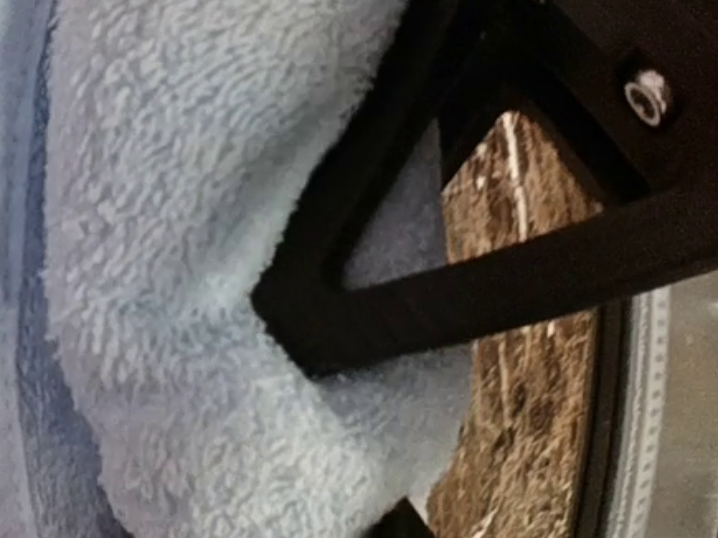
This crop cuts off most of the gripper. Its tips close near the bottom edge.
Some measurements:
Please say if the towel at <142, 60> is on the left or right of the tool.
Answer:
I'm going with left.
